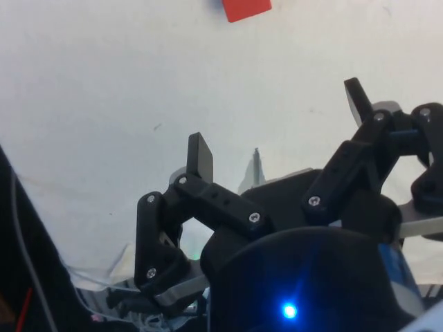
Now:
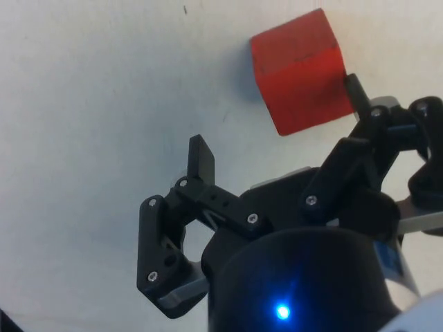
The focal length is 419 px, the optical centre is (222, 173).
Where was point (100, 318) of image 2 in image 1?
[94, 193]
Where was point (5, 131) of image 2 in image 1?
[51, 18]
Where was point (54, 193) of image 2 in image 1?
[76, 72]
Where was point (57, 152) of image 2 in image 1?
[83, 38]
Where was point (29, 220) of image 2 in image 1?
[55, 94]
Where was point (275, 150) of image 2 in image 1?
[227, 47]
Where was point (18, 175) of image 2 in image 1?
[53, 55]
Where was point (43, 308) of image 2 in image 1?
[52, 181]
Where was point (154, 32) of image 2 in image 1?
out of view
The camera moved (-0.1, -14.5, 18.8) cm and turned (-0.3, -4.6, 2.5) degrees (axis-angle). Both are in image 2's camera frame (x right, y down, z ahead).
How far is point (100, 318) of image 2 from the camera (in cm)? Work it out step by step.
In image 1: (94, 193)
Lens distortion: small
Corrected for the turn = (94, 193) rotated by (0.3, 4.6, -2.5) degrees = (131, 195)
Parallax in y = 195 − 318 = -123 px
Pixels from centre = 195 − 173 = 22 px
Depth = (focal length × move down − pixels from centre × move ahead) ÷ parallax = (419 × (-14.5) − 22 × 18.8) ÷ (-123) = (-6075.5 − 413.6) ÷ (-123) = -6489.1 ÷ (-123) = 52.8 cm
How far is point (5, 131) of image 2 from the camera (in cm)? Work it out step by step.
In image 1: (51, 18)
Lens distortion: small
Corrected for the turn = (51, 18) rotated by (0.3, 4.6, -2.5) degrees = (82, 27)
Parallax in y = 27 − 131 = -104 px
Pixels from centre = 27 − 173 = -146 px
Depth = (focal length × move down − pixels from centre × move ahead) ÷ parallax = (419 × (-14.5) − (-146) × 18.8) ÷ (-104) = (-6075.5 − (-2744.8)) ÷ (-104) = -3330.7 ÷ (-104) = 32.0 cm
